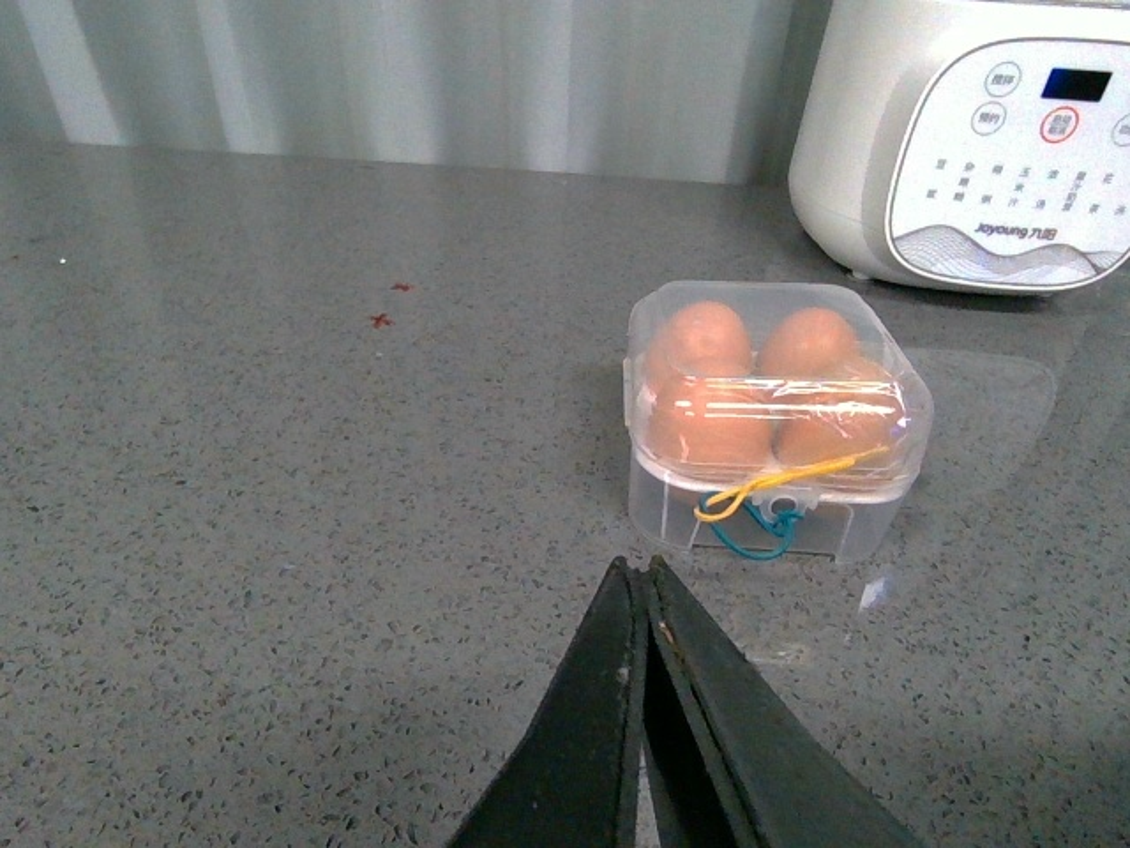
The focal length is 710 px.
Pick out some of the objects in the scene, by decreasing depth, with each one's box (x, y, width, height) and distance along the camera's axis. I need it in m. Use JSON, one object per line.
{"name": "white rice cooker", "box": [789, 0, 341, 293], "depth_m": 0.387}
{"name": "brown egg", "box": [757, 307, 101, 71], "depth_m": 0.268}
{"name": "brown egg", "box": [644, 300, 110, 87], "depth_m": 0.267}
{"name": "blue rubber band", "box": [699, 493, 104, 69], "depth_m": 0.232}
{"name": "brown egg", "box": [646, 378, 126, 103], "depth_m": 0.227}
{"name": "clear plastic container", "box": [623, 281, 309, 281], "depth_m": 0.225}
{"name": "yellow rubber band", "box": [694, 445, 196, 78], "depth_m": 0.225}
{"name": "brown egg", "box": [773, 355, 131, 111], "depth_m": 0.222}

